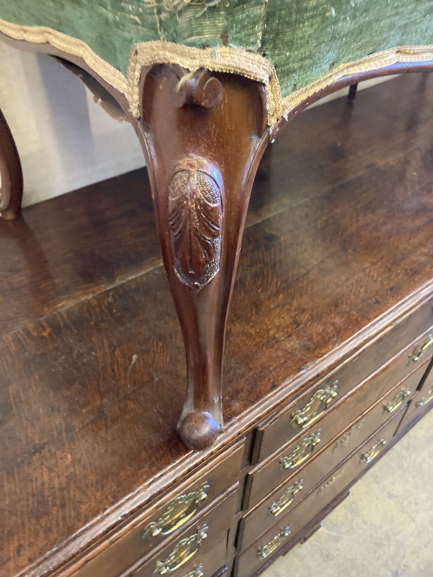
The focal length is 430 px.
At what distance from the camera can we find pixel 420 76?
1.22 metres

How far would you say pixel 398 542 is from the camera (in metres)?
0.96

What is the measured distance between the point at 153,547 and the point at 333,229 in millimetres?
543

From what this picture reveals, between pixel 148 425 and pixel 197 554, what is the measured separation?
258mm

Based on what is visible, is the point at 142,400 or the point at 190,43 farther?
the point at 142,400

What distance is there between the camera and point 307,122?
1030mm

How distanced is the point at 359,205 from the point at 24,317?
0.60m

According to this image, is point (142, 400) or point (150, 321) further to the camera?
point (150, 321)

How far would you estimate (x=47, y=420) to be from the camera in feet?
1.56

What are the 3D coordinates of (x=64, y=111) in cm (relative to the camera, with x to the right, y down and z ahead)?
(-27, -31, 76)

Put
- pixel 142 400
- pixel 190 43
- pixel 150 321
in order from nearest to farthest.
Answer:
pixel 190 43, pixel 142 400, pixel 150 321

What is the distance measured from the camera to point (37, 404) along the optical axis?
491 mm

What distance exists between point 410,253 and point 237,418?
16.6 inches

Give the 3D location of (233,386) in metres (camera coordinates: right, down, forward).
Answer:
(0.02, 0.12, 0.52)

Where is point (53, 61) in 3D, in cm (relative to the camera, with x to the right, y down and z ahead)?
(-27, -37, 70)

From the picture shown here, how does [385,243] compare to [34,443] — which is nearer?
[34,443]

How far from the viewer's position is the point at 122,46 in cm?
32

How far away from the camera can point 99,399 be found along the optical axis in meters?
0.50

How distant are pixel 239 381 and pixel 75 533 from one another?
9.1 inches

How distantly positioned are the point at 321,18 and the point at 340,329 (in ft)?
1.25

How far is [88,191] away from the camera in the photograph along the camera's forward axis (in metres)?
0.83

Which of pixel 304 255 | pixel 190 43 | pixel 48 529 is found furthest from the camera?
pixel 304 255

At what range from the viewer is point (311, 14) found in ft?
1.01
